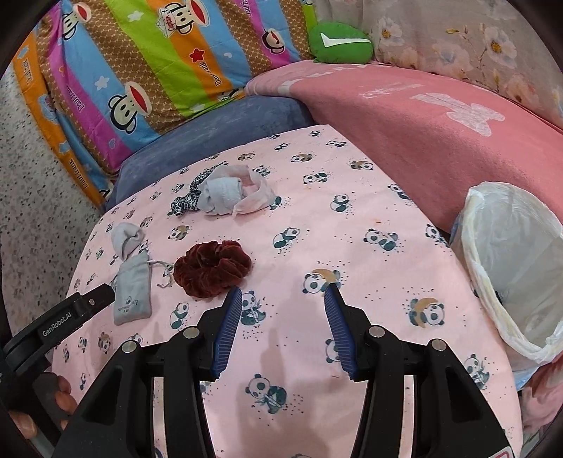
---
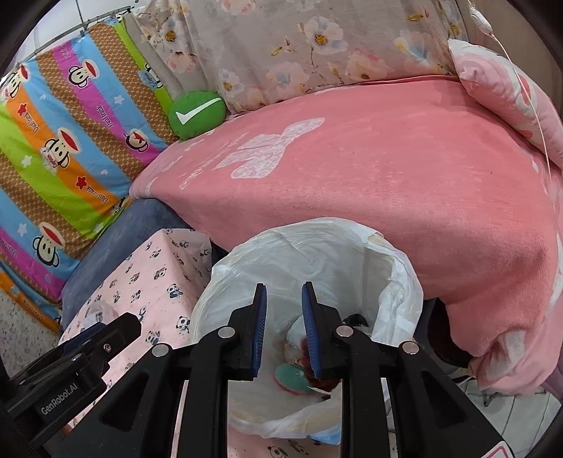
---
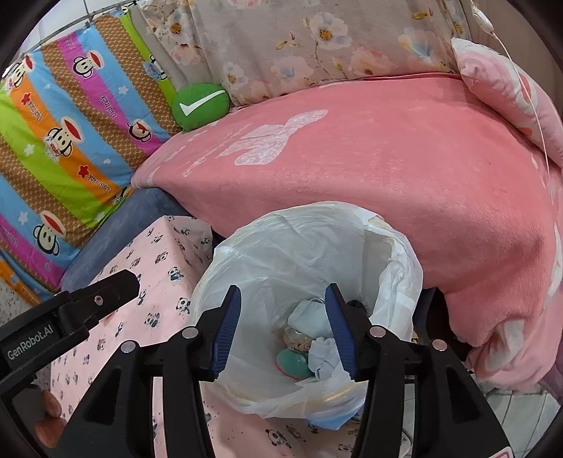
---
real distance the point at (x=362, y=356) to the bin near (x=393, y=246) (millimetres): 156
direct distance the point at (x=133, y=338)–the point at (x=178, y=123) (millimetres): 1249
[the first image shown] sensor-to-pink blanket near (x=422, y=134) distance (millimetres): 330
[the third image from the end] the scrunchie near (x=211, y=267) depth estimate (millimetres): 208
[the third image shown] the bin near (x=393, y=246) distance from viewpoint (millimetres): 198
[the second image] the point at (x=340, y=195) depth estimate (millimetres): 274
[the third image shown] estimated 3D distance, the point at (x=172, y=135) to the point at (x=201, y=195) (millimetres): 893
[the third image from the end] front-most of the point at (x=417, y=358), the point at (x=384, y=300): point at (x=417, y=358)
